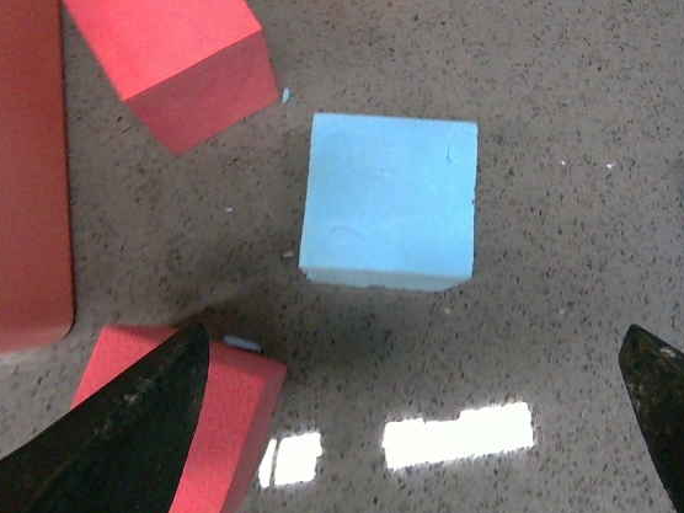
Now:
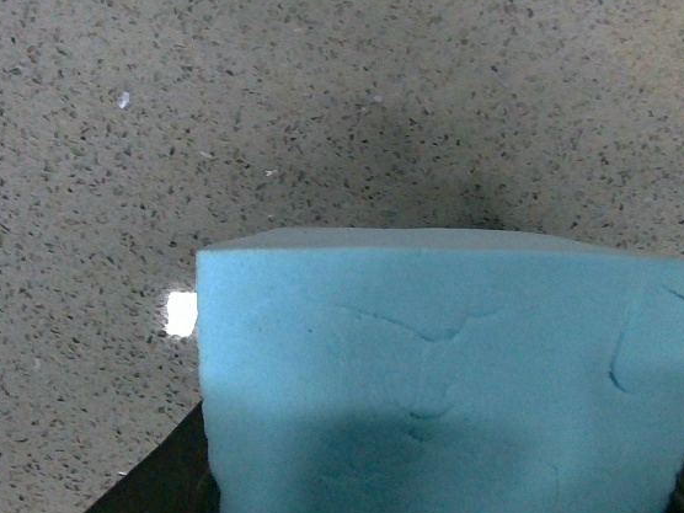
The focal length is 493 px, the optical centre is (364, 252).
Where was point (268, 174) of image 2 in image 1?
[609, 166]
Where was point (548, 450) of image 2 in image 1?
moved
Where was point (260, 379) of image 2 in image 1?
moved
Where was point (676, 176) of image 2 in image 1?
out of view
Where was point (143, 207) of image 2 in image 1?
[535, 208]
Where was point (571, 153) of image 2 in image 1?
out of view
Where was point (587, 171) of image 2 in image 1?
out of view
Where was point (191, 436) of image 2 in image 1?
on the gripper
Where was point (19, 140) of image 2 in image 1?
hidden
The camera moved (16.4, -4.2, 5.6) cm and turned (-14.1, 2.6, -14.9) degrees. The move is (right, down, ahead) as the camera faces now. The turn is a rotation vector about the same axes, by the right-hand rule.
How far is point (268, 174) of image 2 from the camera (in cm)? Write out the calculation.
Match in image 1: (609, 166)
Lens distortion: small
Corrected for the turn = (609, 166) rotated by (14.1, -2.6, 14.9) degrees = (626, 106)
Shift in x = 626 - 268 = 358 px
Pixels from centre = 626 - 364 = 262 px
Depth = (focal length · move right - pixels from centre · move ahead) / shift = (493 · 16.4 - 262 · 5.6) / 358 = (8085.2 - 1467.2) / 358 = 6618 / 358 = 18.5 cm
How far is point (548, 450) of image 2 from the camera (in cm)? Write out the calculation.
Match in image 1: it moved, so can't triangulate
Depth by eye ≈ 6.0 cm
